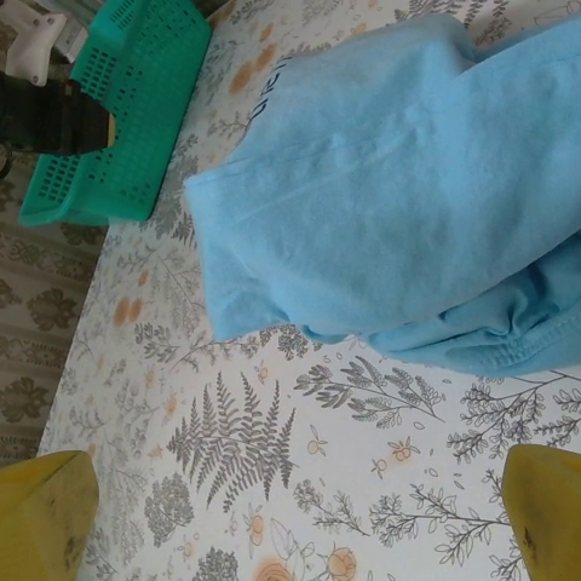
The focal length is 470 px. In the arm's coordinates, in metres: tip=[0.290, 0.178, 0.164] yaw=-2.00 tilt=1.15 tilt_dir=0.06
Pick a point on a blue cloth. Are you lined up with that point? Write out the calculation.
Blue cloth: pixel (437, 199)
Spot straight below the gripper: (571, 502)
Offset right in the image ≈ 0.006 m, ignoring height (the point only appears left of the landing spot because of the viewpoint)
Offset up in the image ≈ 0.105 m
Image right, in the arm's axes = (cos(yaw), sin(yaw)) = (cos(-2.00), sin(-2.00)) = (-0.416, -0.909)
Image up, in the arm's axes = (-sin(yaw), cos(yaw)) = (0.909, -0.416)
Move = offset right · image right + offset up · image up = 0.006 · (-0.416, -0.909) + 0.105 · (0.909, -0.416) = (0.093, -0.049) m
New position = tip + move = (0.290, 0.178) + (0.093, -0.049) = (0.383, 0.129) m
Length of the move = √(0.093² + (-0.049)²) = 0.105 m
Lined up (within 0.02 m)? 0.105 ≥ 0.02, so no
